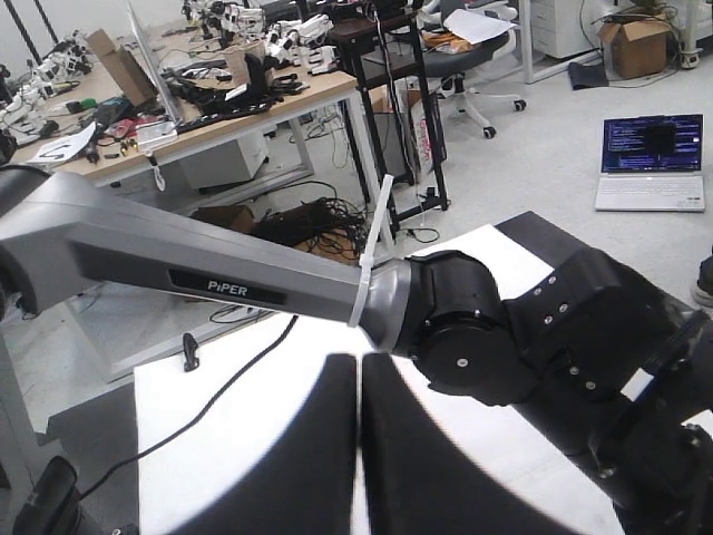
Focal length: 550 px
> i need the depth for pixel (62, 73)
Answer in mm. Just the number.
2794
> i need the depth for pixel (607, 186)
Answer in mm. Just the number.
2212
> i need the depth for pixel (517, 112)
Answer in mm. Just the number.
3130
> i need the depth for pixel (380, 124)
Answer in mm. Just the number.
2529
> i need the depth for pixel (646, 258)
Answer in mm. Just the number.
1845
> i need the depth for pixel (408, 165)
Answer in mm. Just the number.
2643
